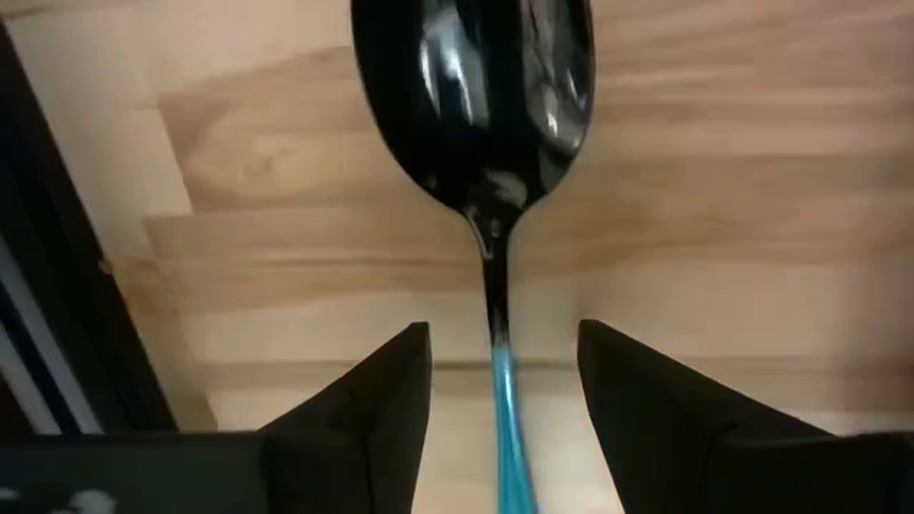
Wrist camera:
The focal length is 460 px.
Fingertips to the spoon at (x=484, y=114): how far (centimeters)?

Distance is 5.2 centimeters.

